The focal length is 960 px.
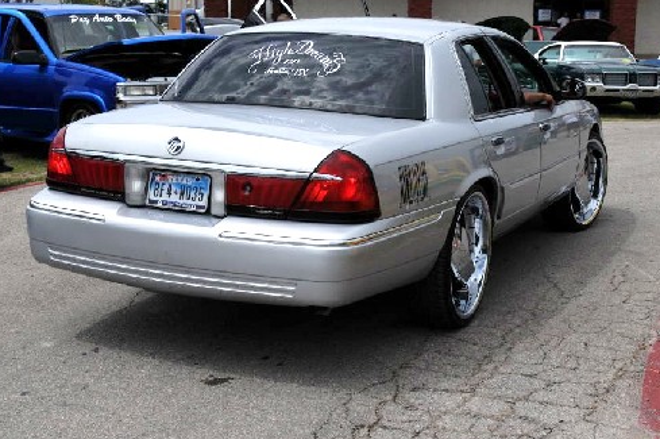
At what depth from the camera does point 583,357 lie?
4.69 metres

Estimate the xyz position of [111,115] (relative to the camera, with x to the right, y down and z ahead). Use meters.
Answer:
(-1.13, -0.54, 4.95)

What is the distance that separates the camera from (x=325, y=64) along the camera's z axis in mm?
5175

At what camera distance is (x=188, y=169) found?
4321mm

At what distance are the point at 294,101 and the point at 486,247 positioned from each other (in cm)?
134

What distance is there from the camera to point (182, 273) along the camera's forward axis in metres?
4.30

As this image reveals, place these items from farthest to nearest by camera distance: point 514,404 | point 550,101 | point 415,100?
point 550,101 → point 415,100 → point 514,404

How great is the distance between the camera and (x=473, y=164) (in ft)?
16.3

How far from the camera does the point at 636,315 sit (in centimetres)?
536

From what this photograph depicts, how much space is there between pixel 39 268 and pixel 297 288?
2.81 meters

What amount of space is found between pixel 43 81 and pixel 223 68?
5801 millimetres

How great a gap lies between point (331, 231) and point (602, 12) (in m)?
29.7

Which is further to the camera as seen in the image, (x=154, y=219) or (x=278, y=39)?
(x=278, y=39)

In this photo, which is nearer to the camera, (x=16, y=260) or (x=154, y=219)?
(x=154, y=219)

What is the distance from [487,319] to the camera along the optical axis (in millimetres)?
5265

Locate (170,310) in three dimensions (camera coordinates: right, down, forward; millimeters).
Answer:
(-892, 506, 5385)

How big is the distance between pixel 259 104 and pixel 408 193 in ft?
3.60

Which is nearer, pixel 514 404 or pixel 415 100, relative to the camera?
pixel 514 404

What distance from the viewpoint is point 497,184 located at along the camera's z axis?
17.3ft

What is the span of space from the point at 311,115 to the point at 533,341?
1.62 m

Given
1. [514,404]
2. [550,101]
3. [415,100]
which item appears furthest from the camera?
[550,101]

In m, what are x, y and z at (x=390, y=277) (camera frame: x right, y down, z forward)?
(0.28, 0.27, 4.38)

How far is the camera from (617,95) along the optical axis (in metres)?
17.7
